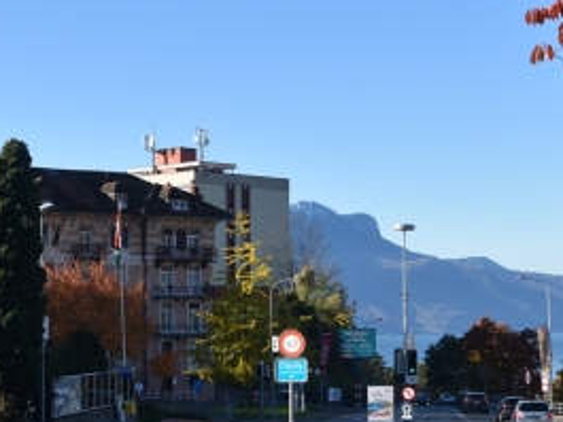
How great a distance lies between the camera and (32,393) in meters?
45.3

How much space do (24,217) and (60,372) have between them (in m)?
9.61

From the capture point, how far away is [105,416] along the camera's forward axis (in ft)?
187

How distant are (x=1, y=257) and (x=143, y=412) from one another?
2021 cm

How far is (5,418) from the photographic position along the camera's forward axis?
4039 cm

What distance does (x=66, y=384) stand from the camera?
5170 cm

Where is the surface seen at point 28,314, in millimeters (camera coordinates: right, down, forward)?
(-8170, 3364, 44693)

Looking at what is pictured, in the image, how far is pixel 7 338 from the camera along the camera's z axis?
44348mm

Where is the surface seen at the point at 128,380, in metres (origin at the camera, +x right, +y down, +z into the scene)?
(-7.15, 7.95, 64.85)

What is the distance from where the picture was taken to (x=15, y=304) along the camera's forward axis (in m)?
44.6

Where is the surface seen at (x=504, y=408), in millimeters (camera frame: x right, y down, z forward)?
(12508, 11123, 79316)

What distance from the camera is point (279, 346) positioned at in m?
31.7

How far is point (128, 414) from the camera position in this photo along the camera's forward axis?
59.9m

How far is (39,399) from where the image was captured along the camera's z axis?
46.5 meters
